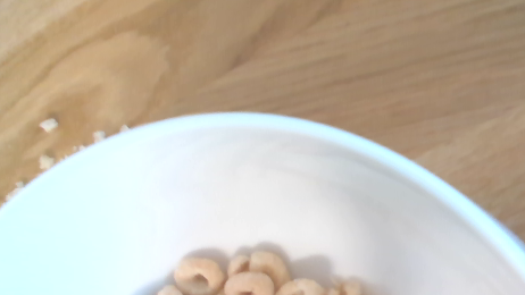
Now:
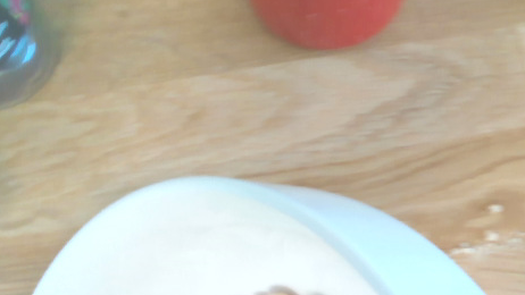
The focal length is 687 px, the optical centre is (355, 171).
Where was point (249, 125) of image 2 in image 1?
out of view
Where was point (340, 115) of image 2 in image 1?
out of view
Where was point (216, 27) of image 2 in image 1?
out of view
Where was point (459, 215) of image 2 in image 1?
[14, 145]
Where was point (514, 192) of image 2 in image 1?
[73, 95]
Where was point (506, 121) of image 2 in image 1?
[56, 6]
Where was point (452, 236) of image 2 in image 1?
[8, 176]
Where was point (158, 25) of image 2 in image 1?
out of view
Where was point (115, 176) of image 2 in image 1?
out of view
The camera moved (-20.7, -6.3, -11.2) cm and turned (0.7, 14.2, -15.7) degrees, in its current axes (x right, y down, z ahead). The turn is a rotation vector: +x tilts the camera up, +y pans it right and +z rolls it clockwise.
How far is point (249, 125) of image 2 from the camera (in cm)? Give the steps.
Same point in image 1: out of view, so can't triangulate
Depth by eye ≈ 32.0 cm
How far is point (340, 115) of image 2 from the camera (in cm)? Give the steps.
Same point in image 1: out of view, so can't triangulate
Depth by eye ≈ 32.0 cm
